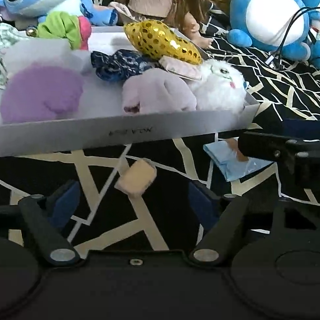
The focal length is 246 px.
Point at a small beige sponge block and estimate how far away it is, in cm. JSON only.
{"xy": [136, 181], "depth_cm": 18.0}
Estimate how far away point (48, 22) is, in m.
0.263
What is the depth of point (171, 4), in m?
0.437
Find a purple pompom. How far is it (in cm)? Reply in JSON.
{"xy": [42, 94], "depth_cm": 19.8}
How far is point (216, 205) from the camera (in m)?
0.098
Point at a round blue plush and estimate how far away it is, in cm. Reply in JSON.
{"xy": [268, 13], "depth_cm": 43.6}
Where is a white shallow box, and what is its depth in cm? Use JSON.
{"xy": [105, 136], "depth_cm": 20.4}
